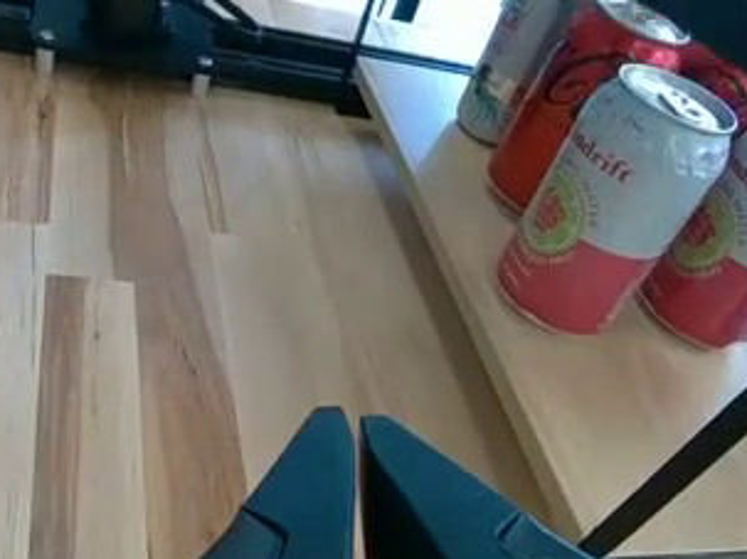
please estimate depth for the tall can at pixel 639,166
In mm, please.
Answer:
Around 347 mm
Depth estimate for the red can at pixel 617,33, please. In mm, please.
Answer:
Around 405 mm
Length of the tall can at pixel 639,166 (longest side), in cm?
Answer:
Around 12.9 cm
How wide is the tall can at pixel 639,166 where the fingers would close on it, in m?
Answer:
Around 0.062 m
